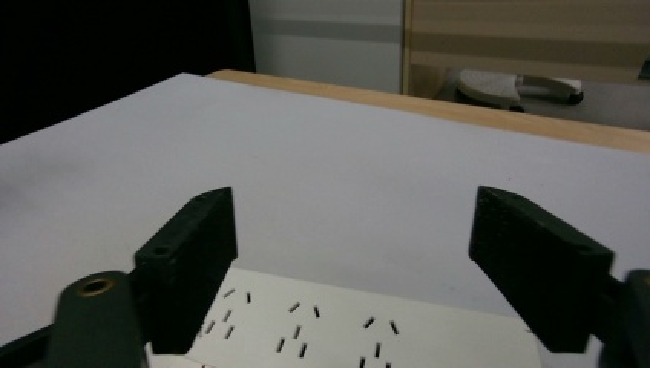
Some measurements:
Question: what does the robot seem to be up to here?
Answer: It looks like the open gripper is positioned over a work surface, perhaps to line up with something below, but the exact task isn't clear.

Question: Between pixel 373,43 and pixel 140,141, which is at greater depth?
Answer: Pixel 373,43

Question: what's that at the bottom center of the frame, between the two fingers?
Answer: It's a flat, pale panel with groups of small dark slots in it.

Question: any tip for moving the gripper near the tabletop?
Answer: Descend slowly and avoid scraping the surface.

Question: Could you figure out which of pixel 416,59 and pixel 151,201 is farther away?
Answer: Pixel 416,59

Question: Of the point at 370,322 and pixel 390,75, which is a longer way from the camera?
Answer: Pixel 390,75

